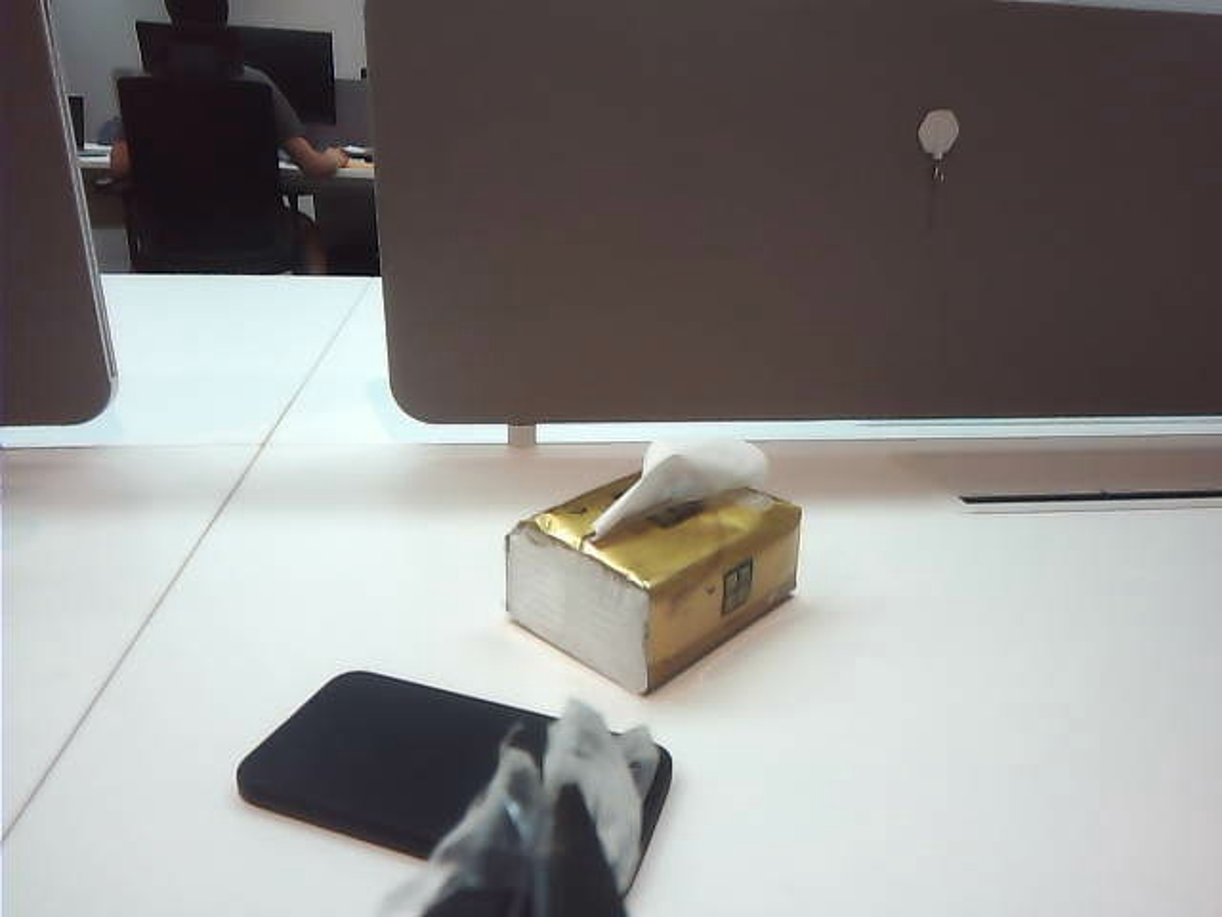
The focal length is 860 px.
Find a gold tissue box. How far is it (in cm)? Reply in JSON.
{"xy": [642, 600], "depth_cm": 39.4}
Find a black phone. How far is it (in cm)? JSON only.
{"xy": [384, 759], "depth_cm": 34.9}
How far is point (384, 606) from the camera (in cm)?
47.4
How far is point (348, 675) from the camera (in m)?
0.399
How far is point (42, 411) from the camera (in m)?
0.634
